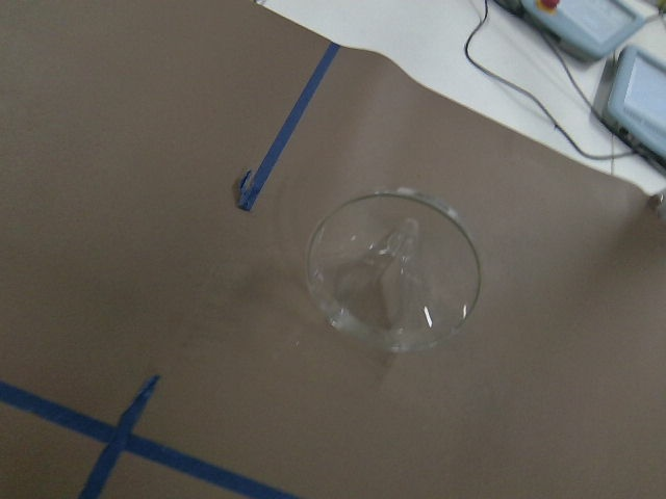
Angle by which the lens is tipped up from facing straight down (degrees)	25
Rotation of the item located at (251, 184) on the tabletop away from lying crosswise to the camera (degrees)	67
